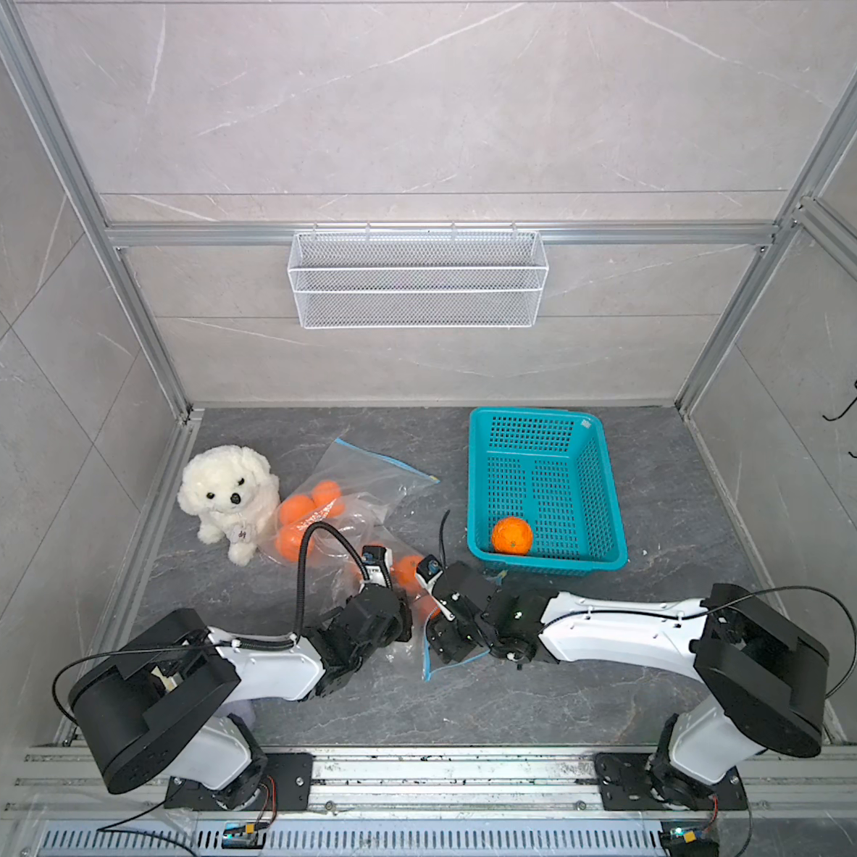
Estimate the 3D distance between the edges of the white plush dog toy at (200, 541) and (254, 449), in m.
0.235
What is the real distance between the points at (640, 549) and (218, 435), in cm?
90.9
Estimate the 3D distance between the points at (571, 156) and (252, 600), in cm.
91.7
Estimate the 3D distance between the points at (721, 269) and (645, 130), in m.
0.331
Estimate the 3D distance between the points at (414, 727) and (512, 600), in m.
0.282
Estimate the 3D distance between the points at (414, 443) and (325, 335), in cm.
29.9
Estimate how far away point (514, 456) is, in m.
1.132
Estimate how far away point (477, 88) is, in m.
0.773
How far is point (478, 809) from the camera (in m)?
0.739
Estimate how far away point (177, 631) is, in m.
0.483
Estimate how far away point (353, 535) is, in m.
0.884
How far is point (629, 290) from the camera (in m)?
1.041
